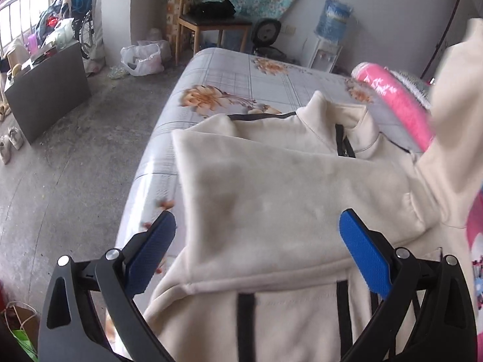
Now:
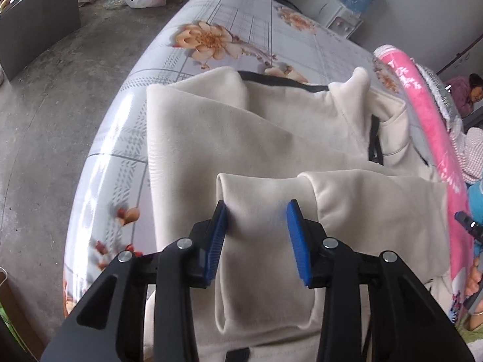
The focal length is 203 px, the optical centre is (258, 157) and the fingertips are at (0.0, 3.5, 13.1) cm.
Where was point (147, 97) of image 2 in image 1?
[173, 138]
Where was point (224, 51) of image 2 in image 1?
[217, 104]
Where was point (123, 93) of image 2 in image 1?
[154, 140]
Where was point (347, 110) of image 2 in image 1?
[312, 125]
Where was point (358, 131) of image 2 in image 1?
[325, 138]
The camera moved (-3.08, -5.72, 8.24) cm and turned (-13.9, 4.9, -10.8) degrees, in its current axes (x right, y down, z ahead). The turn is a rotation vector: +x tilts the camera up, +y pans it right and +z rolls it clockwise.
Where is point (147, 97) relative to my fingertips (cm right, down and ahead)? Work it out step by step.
Same point in image 1: (173, 138)
Lens distortion: too large to triangulate
Depth: about 13.7 cm
Right of the camera: about -8.7 cm
Down from the camera: about -4.7 cm
From the fingertips = (right, down, depth) - fingertips = (-8.7, -4.7, 13.7) - (0.0, 3.5, 13.1) = (-8.7, -8.2, 0.6) cm
Between the fingers? no
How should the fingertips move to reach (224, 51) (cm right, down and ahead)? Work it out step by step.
Same point in image 1: (217, 104)
Lens distortion: too large to triangulate
Depth: about 21.5 cm
Right of the camera: about -4.0 cm
Down from the camera: about -12.6 cm
From the fingertips = (right, down, depth) - fingertips = (-4.0, -12.6, 21.5) - (0.0, 3.5, 13.1) = (-4.0, -16.1, 8.4) cm
Between the fingers? no
